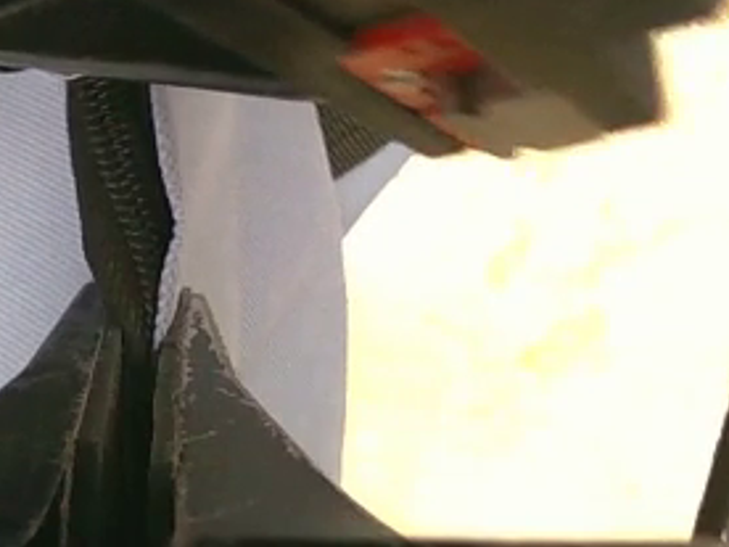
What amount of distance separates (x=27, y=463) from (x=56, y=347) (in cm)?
3.3

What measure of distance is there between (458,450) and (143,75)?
197 millimetres

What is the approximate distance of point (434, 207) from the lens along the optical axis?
0.261 m

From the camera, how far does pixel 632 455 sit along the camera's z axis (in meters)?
0.281

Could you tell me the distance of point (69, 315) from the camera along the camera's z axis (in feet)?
0.419

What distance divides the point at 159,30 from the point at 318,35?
36mm

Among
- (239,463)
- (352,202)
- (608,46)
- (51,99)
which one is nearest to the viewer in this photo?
(608,46)

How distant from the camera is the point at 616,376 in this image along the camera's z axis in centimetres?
27.7

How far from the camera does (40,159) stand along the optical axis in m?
0.171

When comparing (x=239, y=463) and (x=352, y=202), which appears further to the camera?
(x=352, y=202)

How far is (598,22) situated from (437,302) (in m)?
0.216

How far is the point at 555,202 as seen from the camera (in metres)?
0.268

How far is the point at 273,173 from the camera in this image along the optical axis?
190 millimetres

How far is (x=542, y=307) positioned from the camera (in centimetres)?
27.1

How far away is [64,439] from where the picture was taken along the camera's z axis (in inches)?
3.53

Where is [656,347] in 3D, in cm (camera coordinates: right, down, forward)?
(7.2, 1.8, 27.8)

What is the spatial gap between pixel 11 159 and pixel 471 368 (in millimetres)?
138

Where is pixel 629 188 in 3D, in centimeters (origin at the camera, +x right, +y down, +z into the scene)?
(6.6, -2.2, 27.2)

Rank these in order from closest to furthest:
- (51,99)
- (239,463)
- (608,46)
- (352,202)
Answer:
(608,46) → (239,463) → (51,99) → (352,202)

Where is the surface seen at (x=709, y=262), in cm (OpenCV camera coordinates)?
(8.6, -0.4, 27.8)

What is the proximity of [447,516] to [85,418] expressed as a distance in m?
0.189

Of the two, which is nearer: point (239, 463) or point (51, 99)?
point (239, 463)
